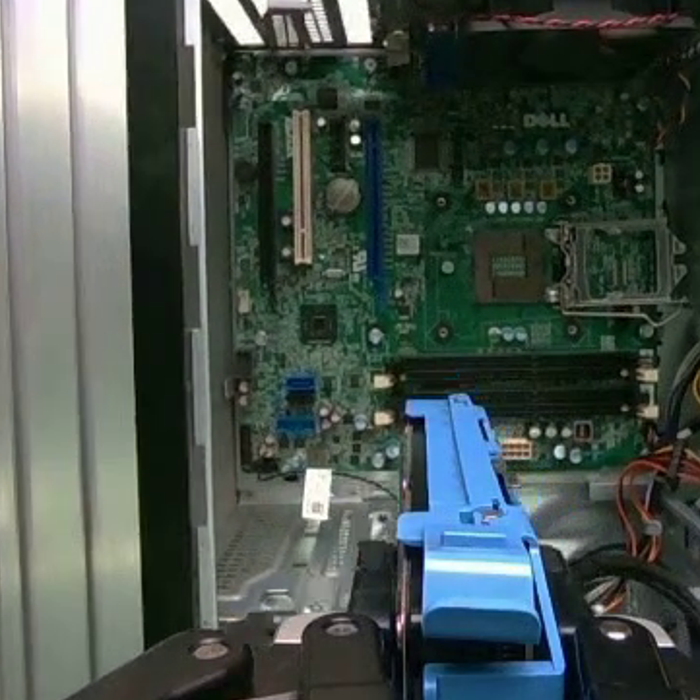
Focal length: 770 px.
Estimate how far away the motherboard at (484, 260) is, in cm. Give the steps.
True span ≈ 24.5 cm
Edge pixels: (233, 264), (671, 258)
Apparent span = √((671 - 233)² + (264 - 258)²) = 438 px
Distance from the camera = focal length × true span / apparent span = 770 × 24.5 / 438 = 43.1 cm
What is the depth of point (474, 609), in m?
0.113
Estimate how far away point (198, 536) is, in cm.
29.3
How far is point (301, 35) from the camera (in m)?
0.412
